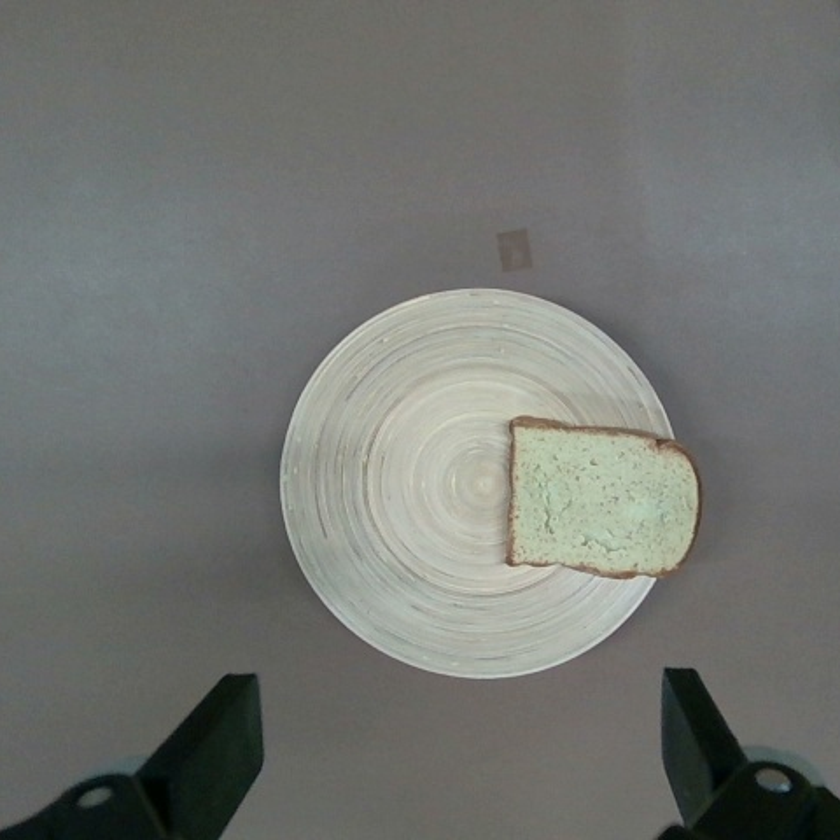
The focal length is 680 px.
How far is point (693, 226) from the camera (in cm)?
51.5
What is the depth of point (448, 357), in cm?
51.7
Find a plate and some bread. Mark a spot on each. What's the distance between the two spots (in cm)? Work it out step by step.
Plate: pixel (394, 462), depth ≈ 54.0 cm
Bread: pixel (604, 499), depth ≈ 50.2 cm
Gap in the image plane ≈ 16.3 cm
Depth gap = 54.0 - 50.2 = 3.8 cm
Straight-line distance = √(gap in the image plane² + depth gap²) = √(16.3² + 3.8²) = 16.7 cm
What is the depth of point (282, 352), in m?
0.55
